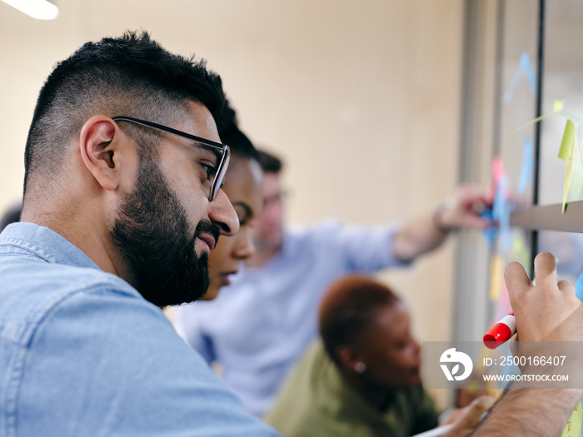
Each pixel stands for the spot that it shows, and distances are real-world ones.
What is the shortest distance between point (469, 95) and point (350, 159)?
1.88 feet

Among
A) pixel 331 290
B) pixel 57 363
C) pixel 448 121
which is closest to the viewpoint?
pixel 57 363

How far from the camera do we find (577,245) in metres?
0.66

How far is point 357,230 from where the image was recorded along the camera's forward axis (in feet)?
5.93

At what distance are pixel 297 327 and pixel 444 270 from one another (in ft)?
2.42

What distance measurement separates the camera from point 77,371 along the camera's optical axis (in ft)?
1.41

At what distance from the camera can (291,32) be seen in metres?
2.27

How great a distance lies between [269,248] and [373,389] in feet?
2.35

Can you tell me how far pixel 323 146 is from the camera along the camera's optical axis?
2266mm

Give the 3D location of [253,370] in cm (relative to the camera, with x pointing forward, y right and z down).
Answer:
(170, -13, 52)

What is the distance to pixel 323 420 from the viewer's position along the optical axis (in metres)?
1.22

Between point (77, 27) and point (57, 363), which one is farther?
point (77, 27)

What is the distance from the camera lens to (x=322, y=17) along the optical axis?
88.6 inches

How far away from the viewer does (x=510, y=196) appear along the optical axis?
3.68 feet

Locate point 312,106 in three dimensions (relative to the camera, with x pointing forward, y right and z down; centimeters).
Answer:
(226, 10, -51)

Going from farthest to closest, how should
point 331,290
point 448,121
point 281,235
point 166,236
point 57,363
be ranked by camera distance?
1. point 448,121
2. point 281,235
3. point 331,290
4. point 166,236
5. point 57,363

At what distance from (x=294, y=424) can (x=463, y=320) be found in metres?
0.95

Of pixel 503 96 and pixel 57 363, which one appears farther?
pixel 503 96

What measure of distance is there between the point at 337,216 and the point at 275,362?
2.62 ft

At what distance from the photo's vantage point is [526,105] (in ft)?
3.33

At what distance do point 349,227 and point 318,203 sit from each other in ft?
1.43

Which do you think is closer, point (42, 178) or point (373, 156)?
point (42, 178)

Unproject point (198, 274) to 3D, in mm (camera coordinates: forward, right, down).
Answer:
(676, -127, 76)
